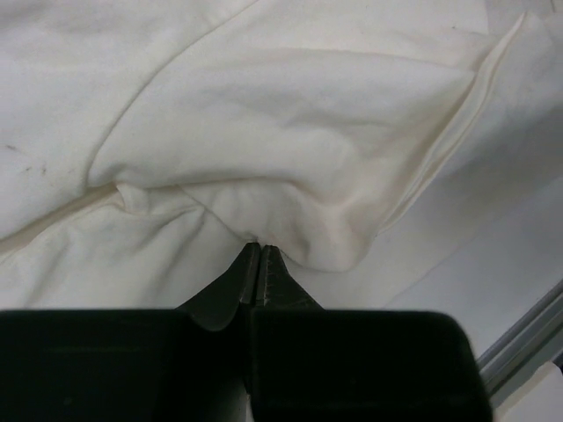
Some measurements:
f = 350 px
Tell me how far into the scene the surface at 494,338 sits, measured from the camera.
8.3 in
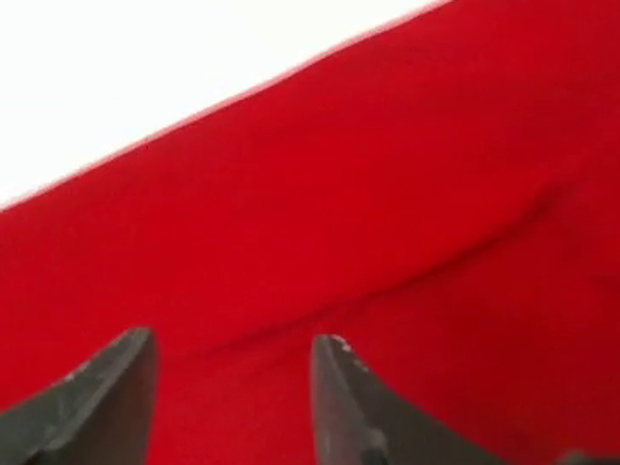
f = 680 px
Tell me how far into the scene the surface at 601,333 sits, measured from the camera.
11.0 in
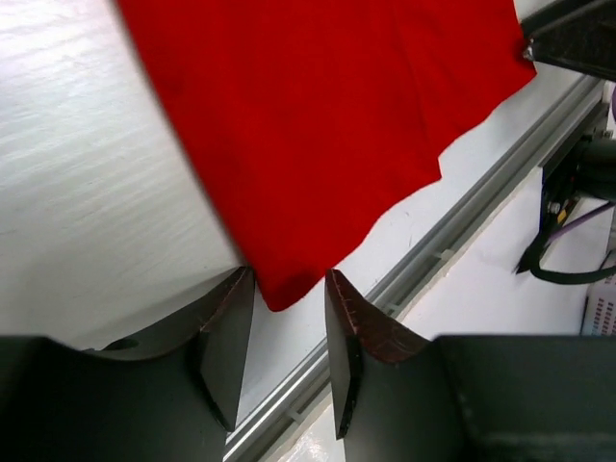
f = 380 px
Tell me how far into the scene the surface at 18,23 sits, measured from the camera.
3.4 in
